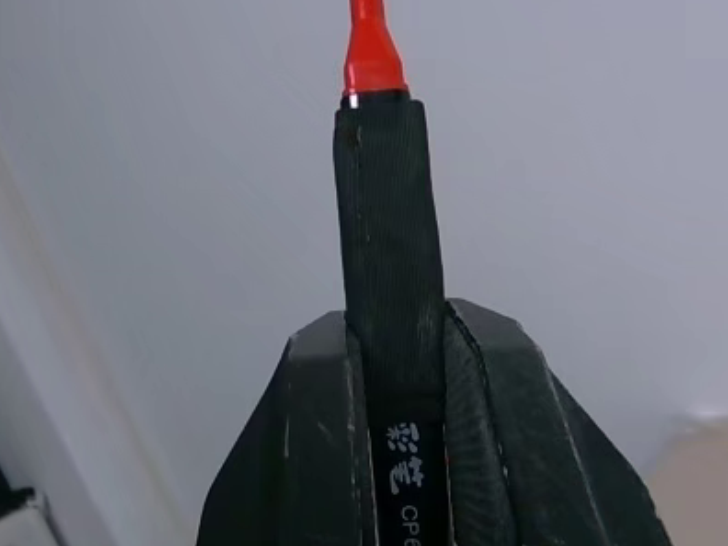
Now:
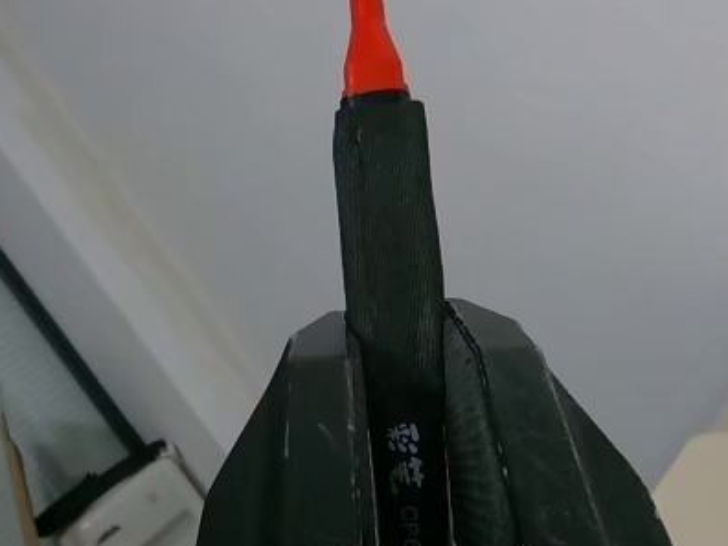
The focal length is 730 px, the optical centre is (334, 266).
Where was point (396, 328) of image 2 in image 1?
on the gripper
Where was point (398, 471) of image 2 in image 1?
moved
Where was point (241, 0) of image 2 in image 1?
[202, 72]
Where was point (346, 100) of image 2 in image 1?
on the gripper
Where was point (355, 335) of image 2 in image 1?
on the gripper
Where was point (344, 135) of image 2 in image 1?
on the gripper
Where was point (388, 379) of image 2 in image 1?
on the gripper
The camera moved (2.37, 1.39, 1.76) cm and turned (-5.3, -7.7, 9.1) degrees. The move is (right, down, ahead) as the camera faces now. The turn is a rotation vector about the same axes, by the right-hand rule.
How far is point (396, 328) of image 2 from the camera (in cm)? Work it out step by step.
In image 1: it moves with the camera, so can't triangulate
Depth by eye ≈ 8.8 cm
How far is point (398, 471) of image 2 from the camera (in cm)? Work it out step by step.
In image 1: it moved, so can't triangulate
Depth by eye ≈ 8.5 cm
